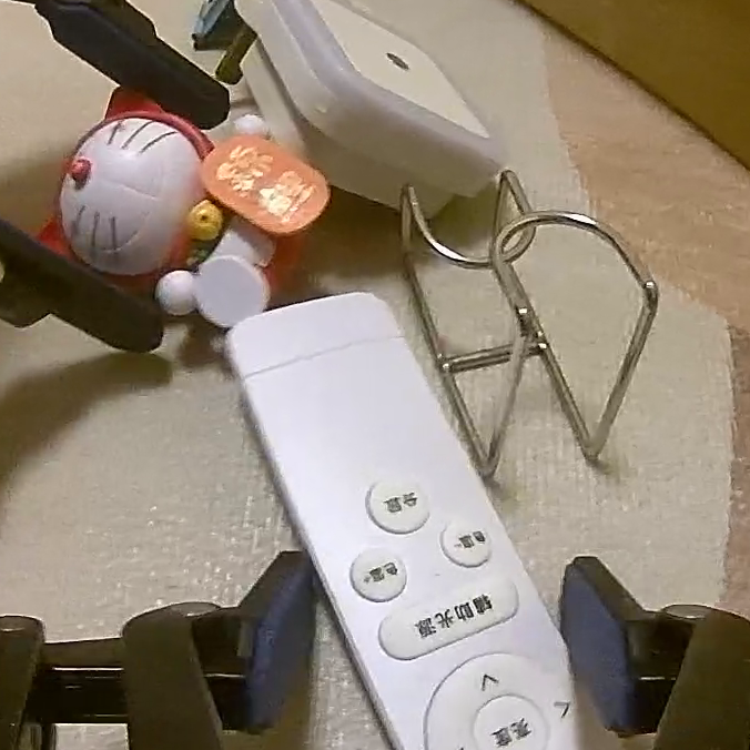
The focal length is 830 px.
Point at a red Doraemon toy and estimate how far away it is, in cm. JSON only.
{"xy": [178, 216], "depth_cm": 17.8}
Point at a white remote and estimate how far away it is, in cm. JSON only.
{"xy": [455, 642], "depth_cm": 13.6}
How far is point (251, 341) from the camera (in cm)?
17.7
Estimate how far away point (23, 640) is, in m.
0.081
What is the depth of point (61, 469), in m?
0.175
